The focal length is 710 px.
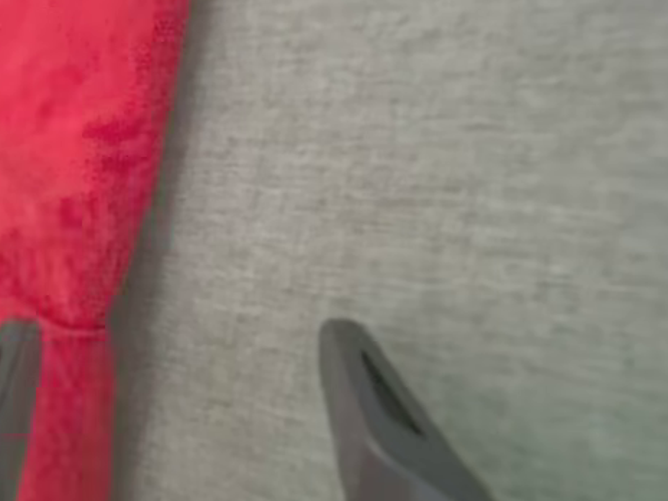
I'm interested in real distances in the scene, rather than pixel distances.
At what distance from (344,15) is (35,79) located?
61 millimetres

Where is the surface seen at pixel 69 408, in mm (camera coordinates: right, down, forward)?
(-49, 29, 123)

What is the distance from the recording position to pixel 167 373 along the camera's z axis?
13.0cm

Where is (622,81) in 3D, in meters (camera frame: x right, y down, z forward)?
(0.040, -0.024, 0.112)

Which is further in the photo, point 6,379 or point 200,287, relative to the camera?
point 200,287

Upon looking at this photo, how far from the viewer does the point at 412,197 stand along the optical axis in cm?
11.9

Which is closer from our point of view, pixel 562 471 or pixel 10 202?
pixel 562 471

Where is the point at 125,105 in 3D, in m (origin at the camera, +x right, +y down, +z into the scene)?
(-0.038, -0.027, 0.127)

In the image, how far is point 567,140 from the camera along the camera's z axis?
113 mm

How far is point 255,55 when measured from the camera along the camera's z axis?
0.444 feet

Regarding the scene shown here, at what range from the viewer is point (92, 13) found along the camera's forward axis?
0.429 feet

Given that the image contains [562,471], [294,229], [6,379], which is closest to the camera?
[6,379]

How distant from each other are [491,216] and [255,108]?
0.047 metres

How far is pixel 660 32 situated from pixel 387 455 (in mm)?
73

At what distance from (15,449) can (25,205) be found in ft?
0.190

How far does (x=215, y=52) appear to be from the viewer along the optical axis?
0.457ft

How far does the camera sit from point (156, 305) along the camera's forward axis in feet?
0.437

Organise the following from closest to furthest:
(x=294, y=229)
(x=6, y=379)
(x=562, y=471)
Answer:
1. (x=6, y=379)
2. (x=562, y=471)
3. (x=294, y=229)

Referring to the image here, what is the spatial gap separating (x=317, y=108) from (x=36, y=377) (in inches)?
2.66

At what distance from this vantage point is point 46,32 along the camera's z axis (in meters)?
0.134

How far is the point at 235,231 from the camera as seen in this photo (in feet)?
0.425
